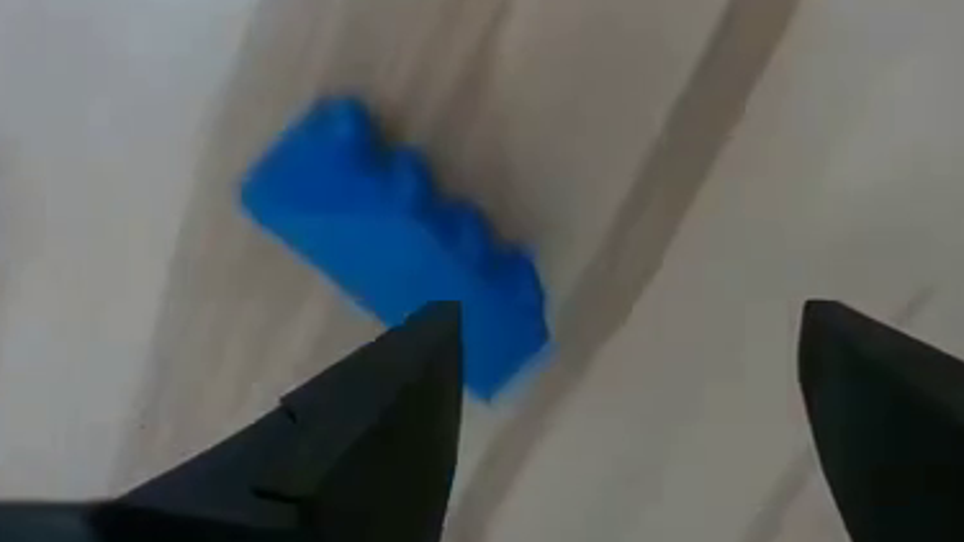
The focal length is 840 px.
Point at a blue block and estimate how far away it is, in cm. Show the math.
Position in the image: (392, 240)
Edges: (278, 138), (539, 355)
Size in the image = √((539 − 278)² + (355 − 138)²) = 339 px
True size ≈ 6.1 cm
Depth = focal length × true size ÷ size in the image = 840 × 6.1 ÷ 339 = 15.1 cm
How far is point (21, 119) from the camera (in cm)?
15.7
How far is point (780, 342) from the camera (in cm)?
20.9
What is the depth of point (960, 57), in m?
0.198
